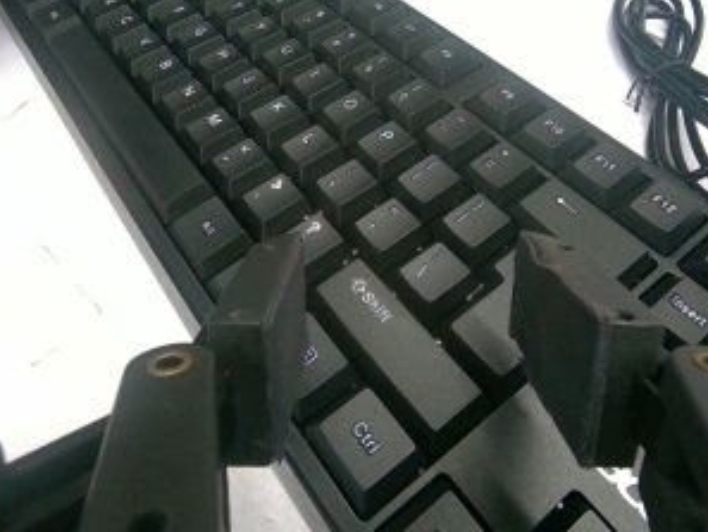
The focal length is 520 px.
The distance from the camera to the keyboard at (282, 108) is 6.6 inches.
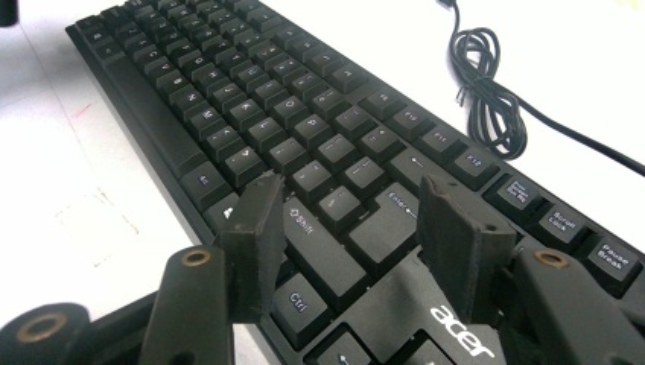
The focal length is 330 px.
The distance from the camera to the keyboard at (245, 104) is 7.1 inches.
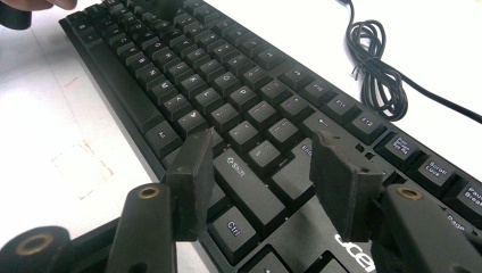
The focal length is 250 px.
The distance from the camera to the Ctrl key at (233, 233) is 4.6 inches.
